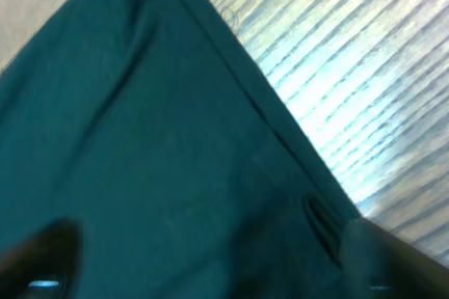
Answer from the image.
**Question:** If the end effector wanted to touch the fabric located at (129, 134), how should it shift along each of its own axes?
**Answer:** 5.5 cm to the left, 3.4 cm down and 12.2 cm forward

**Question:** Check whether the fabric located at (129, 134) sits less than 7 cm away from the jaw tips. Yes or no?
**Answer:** no

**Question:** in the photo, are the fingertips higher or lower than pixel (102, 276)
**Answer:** higher

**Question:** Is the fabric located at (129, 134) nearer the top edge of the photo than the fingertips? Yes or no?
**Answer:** yes

